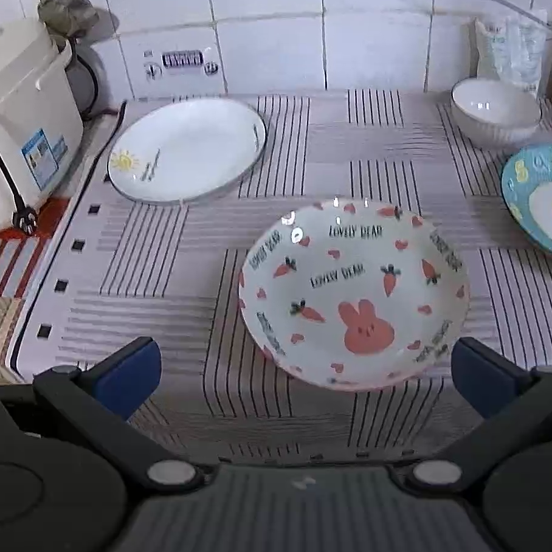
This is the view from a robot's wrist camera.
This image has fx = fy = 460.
Operator: Is the white plate at 187,149 farther from the left or right edge of the photo?
Robot: right
Operator: Swinging the camera to the left, is the white plate at 187,149 lost from view earlier or later than the middle of the current shot?
Robot: later
